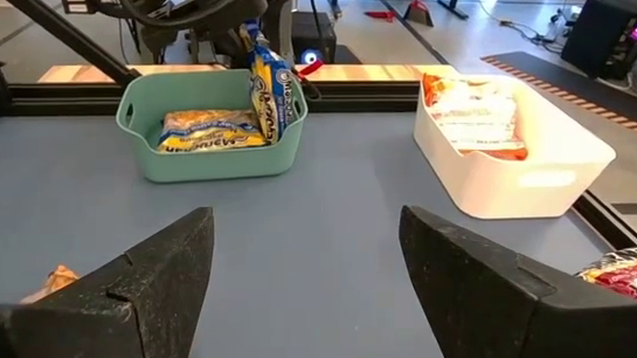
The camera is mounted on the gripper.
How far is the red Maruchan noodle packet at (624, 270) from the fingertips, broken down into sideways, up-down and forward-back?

Head 20.6 cm right, 9.1 cm down and 10.1 cm forward.

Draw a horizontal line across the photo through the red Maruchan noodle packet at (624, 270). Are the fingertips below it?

No.

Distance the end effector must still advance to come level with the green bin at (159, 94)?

Roughly 39.0 cm.

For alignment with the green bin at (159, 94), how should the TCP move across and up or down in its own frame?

In the gripper's own frame, pointing the fingers straight at the green bin at (159, 94) calls for a shift of 16.5 cm left and 3.4 cm down.

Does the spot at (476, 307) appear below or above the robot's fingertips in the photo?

The spot at (476, 307) appears below the robot's fingertips in the photo.

